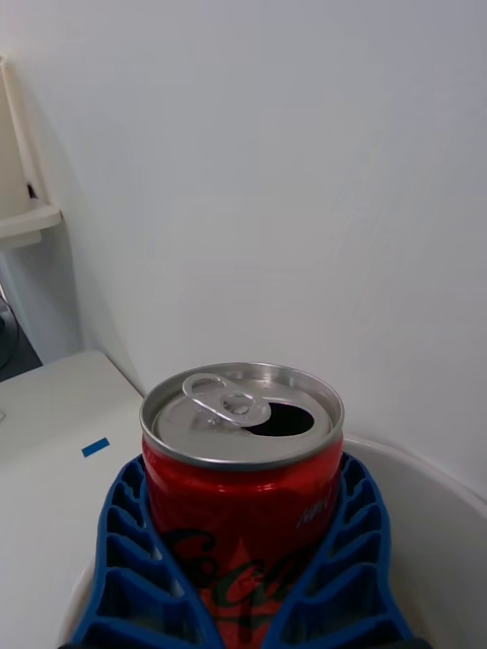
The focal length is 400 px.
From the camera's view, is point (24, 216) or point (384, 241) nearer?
point (384, 241)

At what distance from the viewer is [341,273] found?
227mm

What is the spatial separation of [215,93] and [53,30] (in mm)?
309

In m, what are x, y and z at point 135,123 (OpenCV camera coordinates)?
(-0.096, -0.182, 0.356)

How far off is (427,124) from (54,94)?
50.6 cm

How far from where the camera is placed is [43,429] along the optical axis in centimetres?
59.9

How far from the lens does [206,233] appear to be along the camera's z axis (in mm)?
327

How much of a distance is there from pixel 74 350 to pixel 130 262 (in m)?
0.666

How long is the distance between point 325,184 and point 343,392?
130mm

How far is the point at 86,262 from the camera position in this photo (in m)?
0.654

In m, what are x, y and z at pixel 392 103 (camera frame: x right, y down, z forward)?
(0.064, -0.095, 0.169)

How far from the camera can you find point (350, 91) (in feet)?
0.597

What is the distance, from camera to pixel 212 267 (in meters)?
0.340

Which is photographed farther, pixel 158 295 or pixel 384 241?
pixel 158 295

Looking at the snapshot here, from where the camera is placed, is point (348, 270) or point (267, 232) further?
point (267, 232)

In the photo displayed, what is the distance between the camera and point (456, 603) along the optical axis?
21.8 centimetres

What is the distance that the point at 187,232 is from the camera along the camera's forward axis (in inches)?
13.88

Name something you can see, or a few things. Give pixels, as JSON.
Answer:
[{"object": "can", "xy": [244, 497]}]
